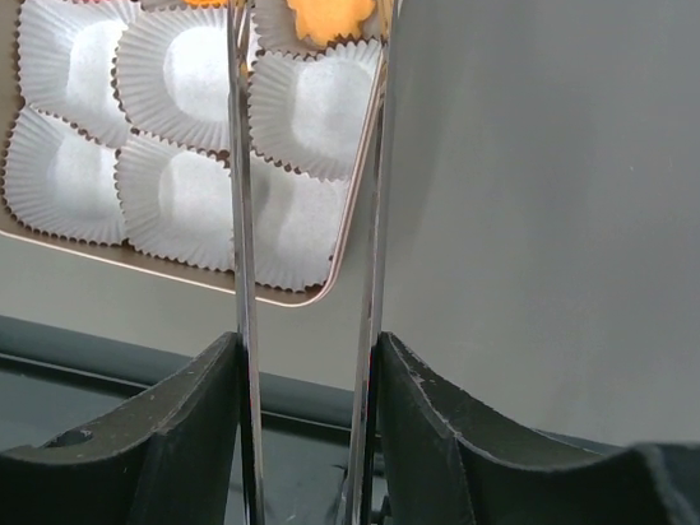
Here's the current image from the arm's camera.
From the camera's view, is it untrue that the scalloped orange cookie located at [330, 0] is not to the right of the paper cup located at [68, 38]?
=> yes
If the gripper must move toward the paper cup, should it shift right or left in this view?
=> left
